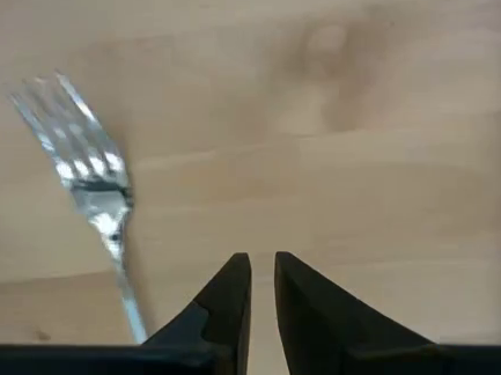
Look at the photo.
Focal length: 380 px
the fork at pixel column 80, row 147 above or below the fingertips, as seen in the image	above
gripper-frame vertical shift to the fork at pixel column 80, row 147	0.022m up
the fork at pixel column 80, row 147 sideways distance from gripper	0.074m left
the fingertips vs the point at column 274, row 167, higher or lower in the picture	lower
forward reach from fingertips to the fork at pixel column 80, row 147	0.071m
